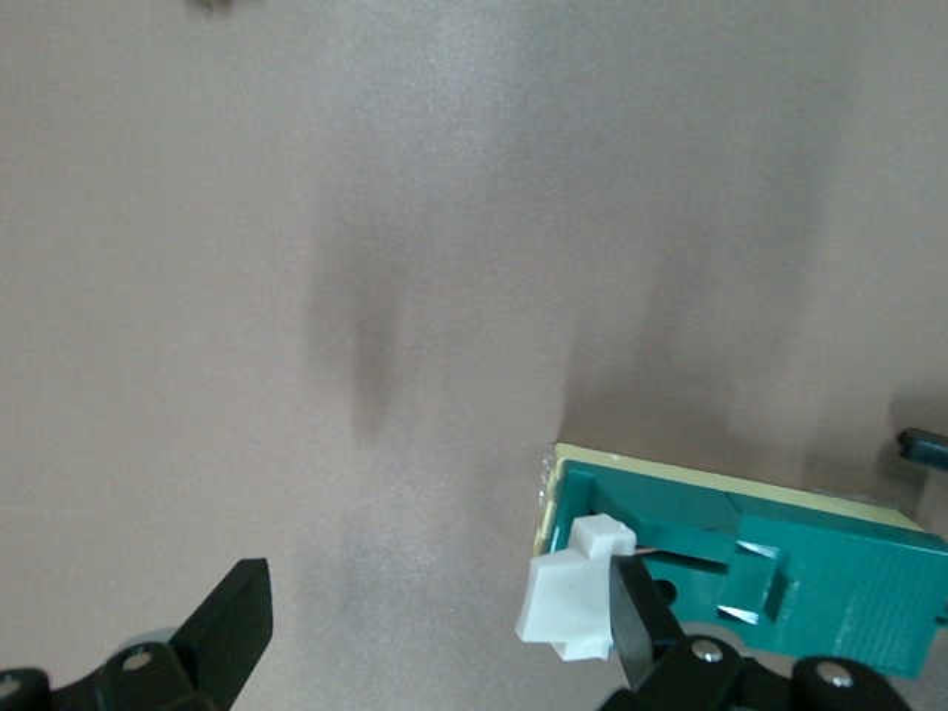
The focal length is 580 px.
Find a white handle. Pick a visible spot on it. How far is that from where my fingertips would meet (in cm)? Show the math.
Where the fingertips would meet: pixel (439, 566), depth ≈ 16.4 cm
White handle: pixel (571, 600), depth ≈ 14.8 cm
Ahead = object depth - fingertip depth = 14.8 - 16.4 = -1.6 cm
Right of the fingertips ≈ 3.5 cm
Down from the fingertips ≈ 0.3 cm
Straight-line distance = √(ahead² + right² + down²) = √((-1.6)² + 3.5² + 0.3²) = 3.9 cm
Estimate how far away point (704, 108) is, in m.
0.175
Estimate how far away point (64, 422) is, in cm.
20.6
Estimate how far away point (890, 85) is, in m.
0.171
